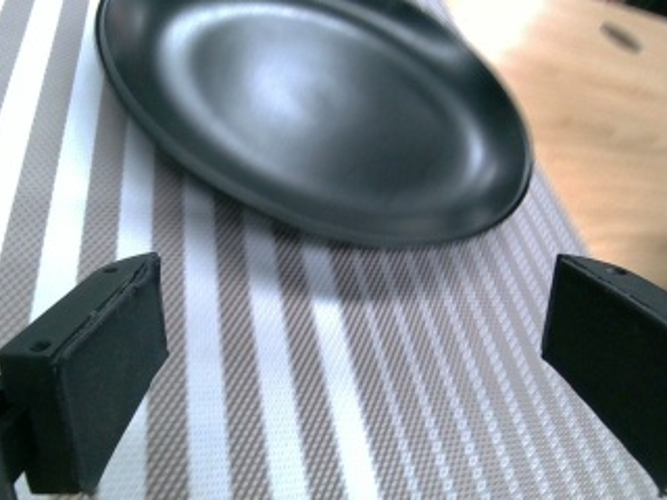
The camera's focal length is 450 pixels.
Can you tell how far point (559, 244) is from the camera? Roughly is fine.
About 0.24 metres.
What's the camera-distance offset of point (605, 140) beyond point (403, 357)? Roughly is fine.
About 0.16 metres.
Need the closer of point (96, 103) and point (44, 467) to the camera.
Point (44, 467).
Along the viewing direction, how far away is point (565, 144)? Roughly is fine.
About 0.31 metres.
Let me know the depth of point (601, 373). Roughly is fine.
About 0.08 metres.
